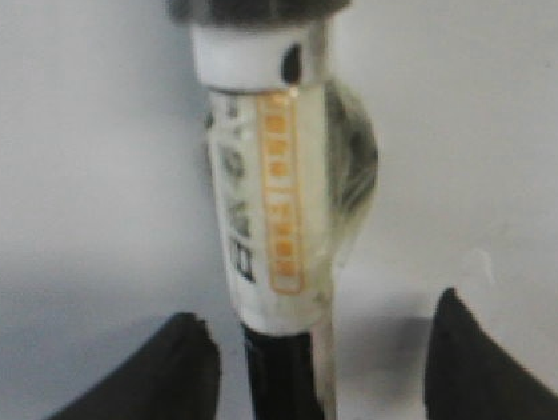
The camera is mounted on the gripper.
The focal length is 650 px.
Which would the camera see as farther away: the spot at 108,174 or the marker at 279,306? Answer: The spot at 108,174.
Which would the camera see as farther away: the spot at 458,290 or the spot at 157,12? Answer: The spot at 458,290.
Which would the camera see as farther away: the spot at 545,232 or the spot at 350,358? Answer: The spot at 350,358.
